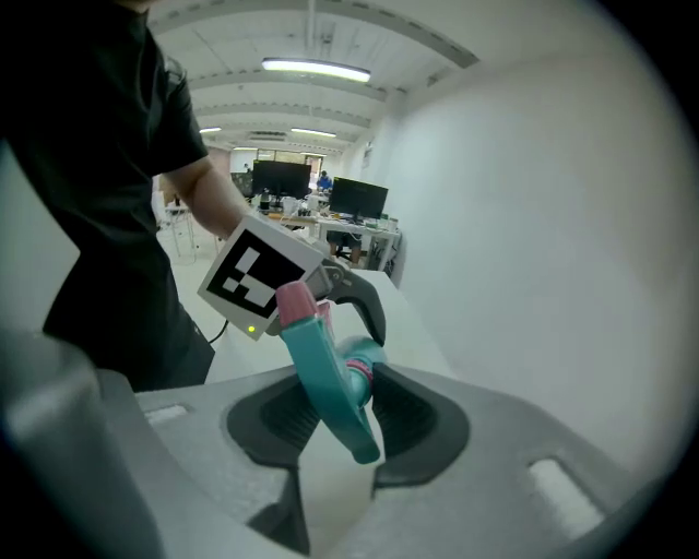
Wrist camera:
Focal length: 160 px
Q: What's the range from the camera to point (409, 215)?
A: about 1.77 meters
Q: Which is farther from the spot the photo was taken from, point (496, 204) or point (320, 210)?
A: point (320, 210)
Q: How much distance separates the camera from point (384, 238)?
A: about 1.88 meters
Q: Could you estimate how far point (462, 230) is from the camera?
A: about 1.09 meters
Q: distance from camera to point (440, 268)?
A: about 1.31 meters
